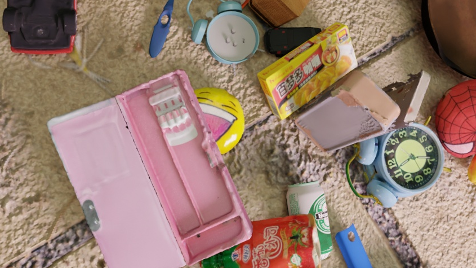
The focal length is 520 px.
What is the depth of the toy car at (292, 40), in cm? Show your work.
Opposite edges: (265, 32), (321, 30)
Actual span ≈ 8.3 cm
Span in the image = √((321 - 265)² + (32 - 30)²) = 56 px
Distance = focal length × actual span / span in the image = 520 × 8.3 / 56 = 77.1 cm
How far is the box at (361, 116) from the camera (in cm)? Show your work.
Opposite edges: (294, 123), (430, 78)
Actual span ≈ 18.5 cm
Span in the image = √((430 - 294)² + (123 - 78)²) = 143 px
Distance = focal length × actual span / span in the image = 520 × 18.5 / 143 = 67.3 cm
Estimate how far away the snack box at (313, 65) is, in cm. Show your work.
Opposite edges: (266, 98), (351, 42)
Actual span ≈ 14.9 cm
Span in the image = √((351 - 266)² + (98 - 42)²) = 102 px
Distance = focal length × actual span / span in the image = 520 × 14.9 / 102 = 76.0 cm
